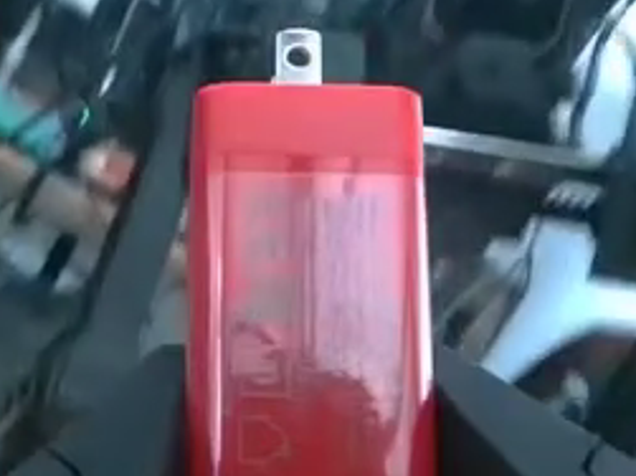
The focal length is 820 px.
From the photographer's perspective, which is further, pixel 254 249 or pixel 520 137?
pixel 520 137

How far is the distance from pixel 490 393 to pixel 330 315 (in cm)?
1.9

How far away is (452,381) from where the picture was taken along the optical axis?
0.306ft

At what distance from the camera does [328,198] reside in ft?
0.308

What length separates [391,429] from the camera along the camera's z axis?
8.9 cm

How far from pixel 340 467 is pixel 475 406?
15 mm

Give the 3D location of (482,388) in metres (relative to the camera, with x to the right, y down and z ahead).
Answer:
(0.017, 0.016, 0.092)

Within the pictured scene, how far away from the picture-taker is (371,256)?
0.093 m

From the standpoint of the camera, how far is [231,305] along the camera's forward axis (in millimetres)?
90

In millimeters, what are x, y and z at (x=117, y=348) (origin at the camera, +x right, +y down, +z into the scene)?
(-139, 76, 556)

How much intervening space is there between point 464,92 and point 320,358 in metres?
0.194

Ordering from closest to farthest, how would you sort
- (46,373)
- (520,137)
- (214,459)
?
1. (214,459)
2. (520,137)
3. (46,373)

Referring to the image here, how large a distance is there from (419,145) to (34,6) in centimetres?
312.0

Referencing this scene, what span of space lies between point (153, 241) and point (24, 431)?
0.157 metres

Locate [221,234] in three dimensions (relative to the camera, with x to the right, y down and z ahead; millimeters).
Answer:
(-11, 0, 92)

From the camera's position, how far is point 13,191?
244.0 cm

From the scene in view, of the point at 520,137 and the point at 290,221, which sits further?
the point at 520,137

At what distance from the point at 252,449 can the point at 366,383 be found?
0.046 feet

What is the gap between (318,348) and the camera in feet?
0.294

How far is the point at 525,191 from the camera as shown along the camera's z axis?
10.83 inches

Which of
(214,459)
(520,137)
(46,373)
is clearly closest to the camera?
(214,459)

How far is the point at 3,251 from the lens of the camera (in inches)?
98.44
